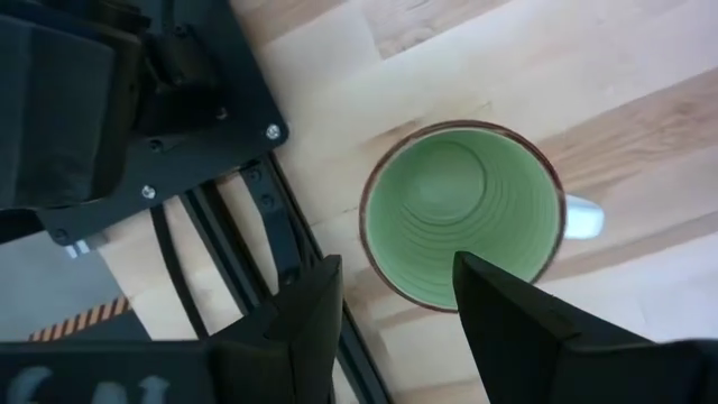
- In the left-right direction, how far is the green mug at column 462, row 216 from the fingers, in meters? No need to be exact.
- right 0.06 m
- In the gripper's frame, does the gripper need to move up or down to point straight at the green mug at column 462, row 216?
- down
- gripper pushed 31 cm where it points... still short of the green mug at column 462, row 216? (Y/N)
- N
